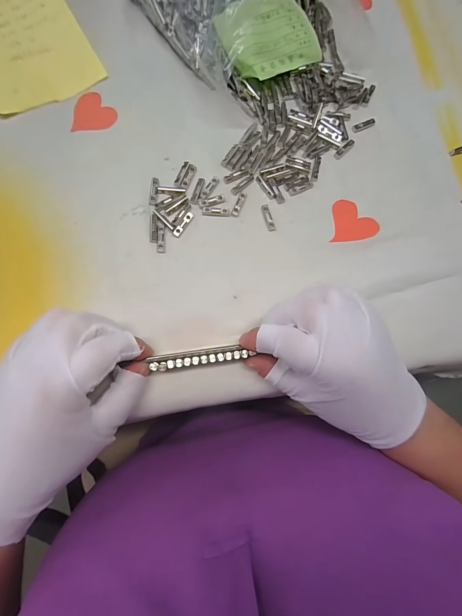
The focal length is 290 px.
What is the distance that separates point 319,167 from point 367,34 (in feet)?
0.52

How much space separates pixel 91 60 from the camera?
0.26 meters

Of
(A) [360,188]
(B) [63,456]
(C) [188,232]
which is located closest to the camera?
(B) [63,456]

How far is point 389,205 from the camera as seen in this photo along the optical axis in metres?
0.27

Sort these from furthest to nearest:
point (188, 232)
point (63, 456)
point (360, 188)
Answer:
point (360, 188), point (188, 232), point (63, 456)

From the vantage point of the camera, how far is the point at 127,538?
0.575 ft

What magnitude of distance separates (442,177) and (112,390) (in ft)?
1.15

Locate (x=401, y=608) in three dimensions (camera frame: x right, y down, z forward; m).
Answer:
(0.084, 0.149, 0.144)

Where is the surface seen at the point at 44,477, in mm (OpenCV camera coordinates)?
(-106, 97, 167)

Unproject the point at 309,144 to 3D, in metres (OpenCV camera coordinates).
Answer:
(0.073, -0.152, 0.271)

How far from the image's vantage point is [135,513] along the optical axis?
0.19 metres

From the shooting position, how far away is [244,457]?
0.22 meters

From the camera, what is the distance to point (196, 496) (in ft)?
0.63

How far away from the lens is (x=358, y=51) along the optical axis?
0.29m

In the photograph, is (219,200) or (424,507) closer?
(424,507)

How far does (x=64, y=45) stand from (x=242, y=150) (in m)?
0.18

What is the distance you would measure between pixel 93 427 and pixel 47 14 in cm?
35.1

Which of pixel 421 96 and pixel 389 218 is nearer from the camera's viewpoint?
pixel 389 218

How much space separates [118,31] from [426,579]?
0.46 m

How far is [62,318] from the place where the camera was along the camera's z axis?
0.19 meters

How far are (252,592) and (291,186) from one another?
27.9 cm

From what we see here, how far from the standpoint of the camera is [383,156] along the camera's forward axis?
0.28 meters
